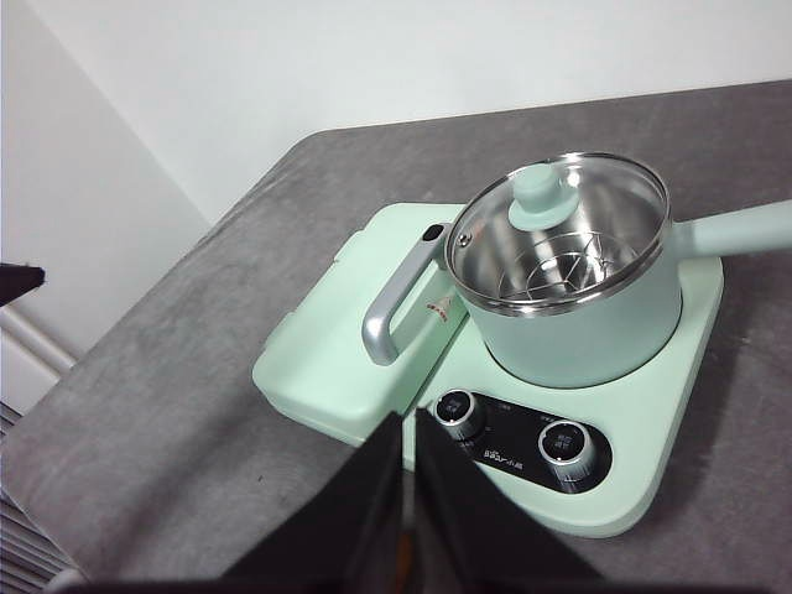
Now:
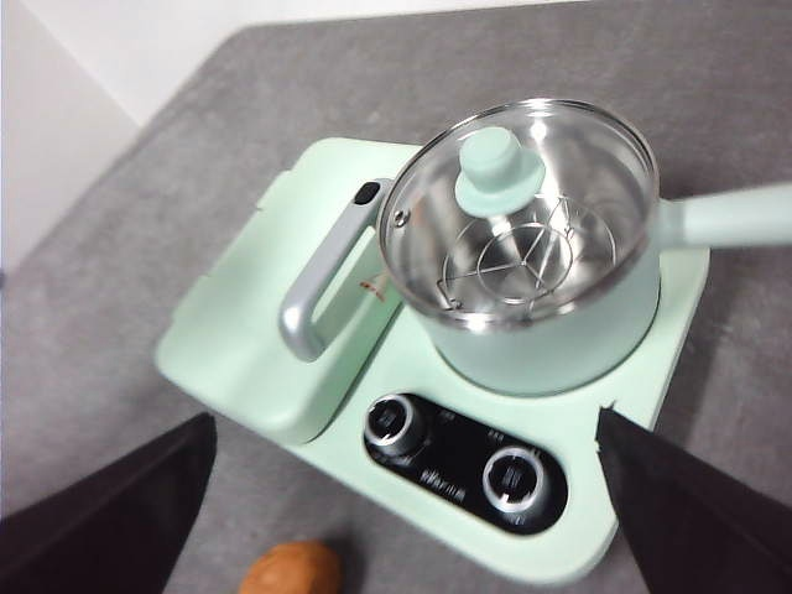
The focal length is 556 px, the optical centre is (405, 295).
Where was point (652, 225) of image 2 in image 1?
[667, 236]
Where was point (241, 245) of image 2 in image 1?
[323, 285]
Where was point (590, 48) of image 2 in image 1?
[613, 134]
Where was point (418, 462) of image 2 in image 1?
[480, 444]
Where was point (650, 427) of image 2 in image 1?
[680, 408]
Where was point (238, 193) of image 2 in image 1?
[310, 259]
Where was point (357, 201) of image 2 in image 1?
[424, 238]
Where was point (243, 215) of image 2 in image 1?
[315, 276]
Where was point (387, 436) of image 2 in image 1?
[453, 420]
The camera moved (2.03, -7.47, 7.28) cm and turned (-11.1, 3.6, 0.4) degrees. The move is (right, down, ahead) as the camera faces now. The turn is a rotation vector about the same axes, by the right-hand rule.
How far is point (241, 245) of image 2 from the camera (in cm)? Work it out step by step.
Same point in image 1: (323, 285)
Lens distortion: small
With the camera's turn undone = (323, 285) rotated by (11.1, -3.6, -0.4) degrees = (284, 175)
Disparity in y = 175 − 245 = -70 px
Pixels from centre = 175 − 295 = -120 px
Depth = (focal length × move down − pixels from centre × move ahead) / disparity = (556 × (-7.47) − (-120) × 7.28) / (-70) = (-4153.32 − (-873.6)) / (-70) = -3279.72 / (-70) = 46.9 cm
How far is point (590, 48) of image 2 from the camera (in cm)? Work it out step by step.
Same point in image 1: (613, 134)
Lens distortion: small
With the camera's turn undone = (613, 134) rotated by (11.1, -3.6, -0.4) degrees = (587, 12)
Disparity in y = 12 − 48 = -36 px
Pixels from centre = 12 − 295 = -283 px
Depth = (focal length × move down − pixels from centre × move ahead) / disparity = (556 × (-7.47) − (-283) × 7.28) / (-36) = (-4153.32 − (-2060.24)) / (-36) = -2093.08 / (-36) = 58.1 cm
